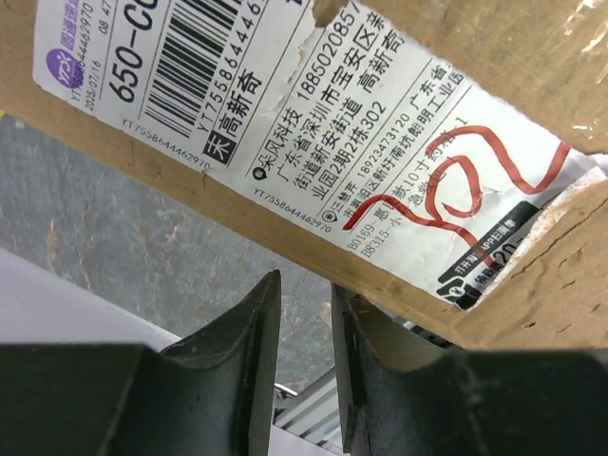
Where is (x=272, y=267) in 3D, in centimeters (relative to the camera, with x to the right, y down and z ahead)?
(-3.6, 3.6, 35.6)

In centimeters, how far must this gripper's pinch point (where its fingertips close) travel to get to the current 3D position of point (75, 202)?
28.6

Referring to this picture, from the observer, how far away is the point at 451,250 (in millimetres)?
124

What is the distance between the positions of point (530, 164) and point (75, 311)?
471mm

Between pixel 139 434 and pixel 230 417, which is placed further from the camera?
pixel 230 417

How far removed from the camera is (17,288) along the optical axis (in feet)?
1.355

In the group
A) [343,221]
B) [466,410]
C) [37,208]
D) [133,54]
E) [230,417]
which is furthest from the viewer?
[37,208]

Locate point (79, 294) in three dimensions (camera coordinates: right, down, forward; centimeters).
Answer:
(-25.2, 7.0, 40.5)

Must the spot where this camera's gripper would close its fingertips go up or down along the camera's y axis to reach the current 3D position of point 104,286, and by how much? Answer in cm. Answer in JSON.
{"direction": "down", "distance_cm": 4.2}

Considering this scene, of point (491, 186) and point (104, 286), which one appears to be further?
point (104, 286)

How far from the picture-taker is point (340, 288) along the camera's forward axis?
0.389 ft

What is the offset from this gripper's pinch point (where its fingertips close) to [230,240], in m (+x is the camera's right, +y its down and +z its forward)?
(-0.071, -0.008, 0.194)

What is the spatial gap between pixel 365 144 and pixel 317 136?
0.015 metres

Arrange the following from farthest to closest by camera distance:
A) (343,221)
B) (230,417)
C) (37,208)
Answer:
(37,208) > (343,221) > (230,417)

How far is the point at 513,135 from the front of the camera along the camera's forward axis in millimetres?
103

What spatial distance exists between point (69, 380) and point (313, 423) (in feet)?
1.711

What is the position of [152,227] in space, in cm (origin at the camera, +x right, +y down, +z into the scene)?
(-14.5, -0.2, 34.3)

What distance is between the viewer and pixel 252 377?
8.0 centimetres

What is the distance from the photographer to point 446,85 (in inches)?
3.90

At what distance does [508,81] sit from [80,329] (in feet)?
1.606

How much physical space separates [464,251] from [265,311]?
69mm

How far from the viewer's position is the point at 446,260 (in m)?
0.126

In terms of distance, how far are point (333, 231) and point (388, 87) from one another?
0.051 meters

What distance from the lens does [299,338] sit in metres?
0.407

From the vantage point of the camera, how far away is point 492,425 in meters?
0.030

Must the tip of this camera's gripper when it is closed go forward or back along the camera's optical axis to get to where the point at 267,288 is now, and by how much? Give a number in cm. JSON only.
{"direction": "back", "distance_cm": 3.3}

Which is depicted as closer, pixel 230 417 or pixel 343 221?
pixel 230 417
